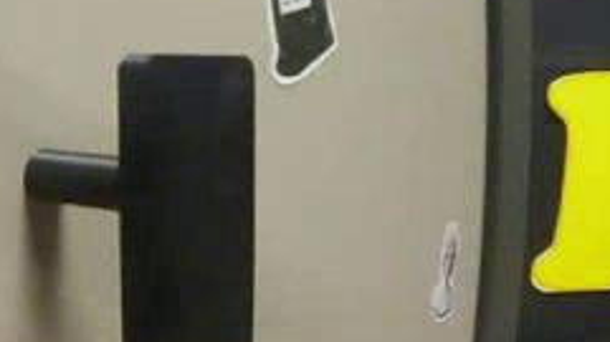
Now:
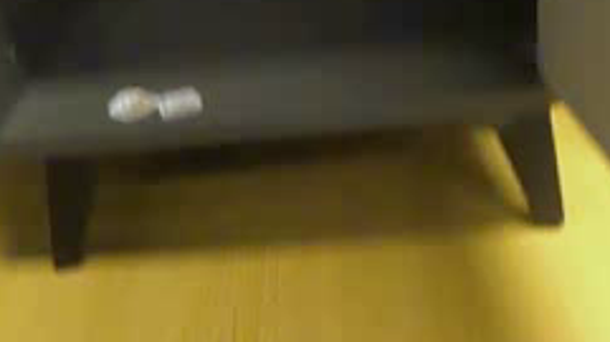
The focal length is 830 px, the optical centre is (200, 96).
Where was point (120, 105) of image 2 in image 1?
out of view
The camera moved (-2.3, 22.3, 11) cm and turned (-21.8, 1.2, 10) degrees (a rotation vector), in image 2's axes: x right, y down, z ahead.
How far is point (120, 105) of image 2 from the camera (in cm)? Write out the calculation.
In image 1: out of view, so can't triangulate
Depth by eye ≈ 51.3 cm
